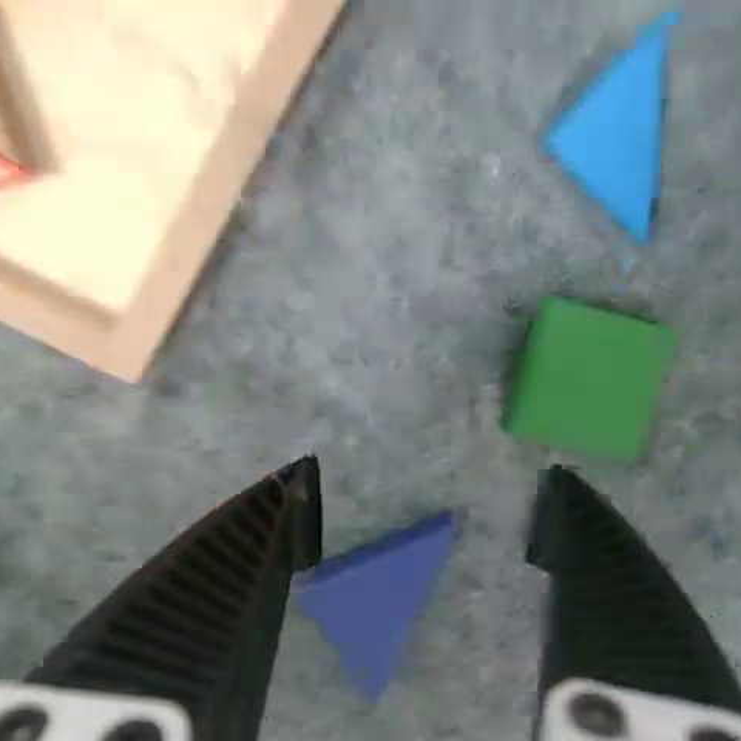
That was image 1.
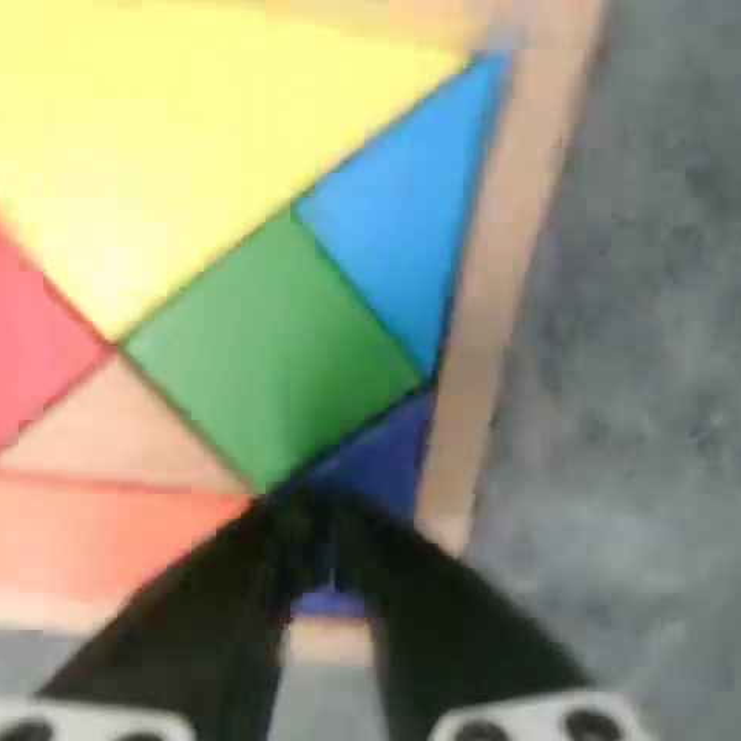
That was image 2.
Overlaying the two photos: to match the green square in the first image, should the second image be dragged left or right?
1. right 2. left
1
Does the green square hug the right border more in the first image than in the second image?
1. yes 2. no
1
